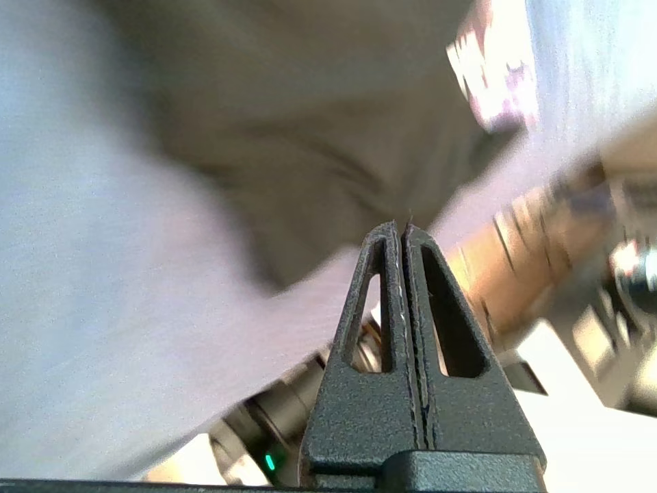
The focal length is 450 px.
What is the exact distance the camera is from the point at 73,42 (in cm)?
17.1

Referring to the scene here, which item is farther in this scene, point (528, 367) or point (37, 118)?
point (528, 367)

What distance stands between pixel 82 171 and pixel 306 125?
10.1 cm

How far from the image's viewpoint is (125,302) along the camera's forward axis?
20.5 centimetres

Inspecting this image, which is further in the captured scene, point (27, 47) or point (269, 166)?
point (269, 166)

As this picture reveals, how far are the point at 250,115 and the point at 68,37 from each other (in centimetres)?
7.3

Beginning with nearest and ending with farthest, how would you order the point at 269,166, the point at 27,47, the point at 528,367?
1. the point at 27,47
2. the point at 269,166
3. the point at 528,367

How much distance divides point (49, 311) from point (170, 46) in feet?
0.388

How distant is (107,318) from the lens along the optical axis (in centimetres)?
20.1

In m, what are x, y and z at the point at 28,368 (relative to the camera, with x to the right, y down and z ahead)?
(-0.120, 0.049, 0.185)

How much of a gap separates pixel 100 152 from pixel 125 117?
0.057 ft

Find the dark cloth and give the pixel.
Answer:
(304, 137)

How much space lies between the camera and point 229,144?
0.209m

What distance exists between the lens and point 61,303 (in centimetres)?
18.8

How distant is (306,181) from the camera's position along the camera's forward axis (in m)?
0.239

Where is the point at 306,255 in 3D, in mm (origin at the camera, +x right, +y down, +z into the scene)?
(-12, 5, 251)

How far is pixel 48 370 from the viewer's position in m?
0.190

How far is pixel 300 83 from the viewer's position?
8.50 inches
